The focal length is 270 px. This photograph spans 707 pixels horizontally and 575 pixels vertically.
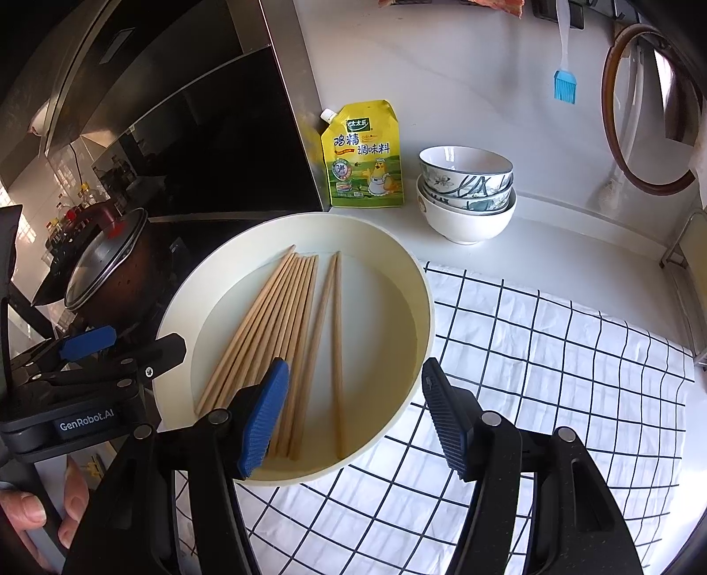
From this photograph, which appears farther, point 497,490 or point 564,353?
point 564,353

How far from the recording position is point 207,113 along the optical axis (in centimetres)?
31.4

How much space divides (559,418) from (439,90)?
1.381 ft

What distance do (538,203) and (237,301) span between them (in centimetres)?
46.8

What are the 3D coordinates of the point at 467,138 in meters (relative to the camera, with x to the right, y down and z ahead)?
(0.162, -0.235, 0.316)

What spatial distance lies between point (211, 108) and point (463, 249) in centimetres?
44.6

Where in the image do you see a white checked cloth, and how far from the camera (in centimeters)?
[553,354], 23.7 centimeters

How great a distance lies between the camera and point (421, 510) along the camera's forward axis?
0.595ft

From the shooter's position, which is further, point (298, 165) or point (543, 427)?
point (298, 165)

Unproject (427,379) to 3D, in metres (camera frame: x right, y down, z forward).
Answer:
(0.028, 0.030, 0.101)

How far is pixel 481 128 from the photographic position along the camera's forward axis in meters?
0.295

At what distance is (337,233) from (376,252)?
5.5 centimetres

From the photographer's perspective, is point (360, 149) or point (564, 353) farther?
point (360, 149)

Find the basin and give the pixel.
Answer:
[424, 310]

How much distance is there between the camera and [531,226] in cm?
35.6

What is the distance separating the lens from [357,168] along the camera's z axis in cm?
39.5

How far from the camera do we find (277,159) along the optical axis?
365mm

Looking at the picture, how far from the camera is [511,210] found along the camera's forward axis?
0.276m

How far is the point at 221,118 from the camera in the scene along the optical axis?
0.320 meters
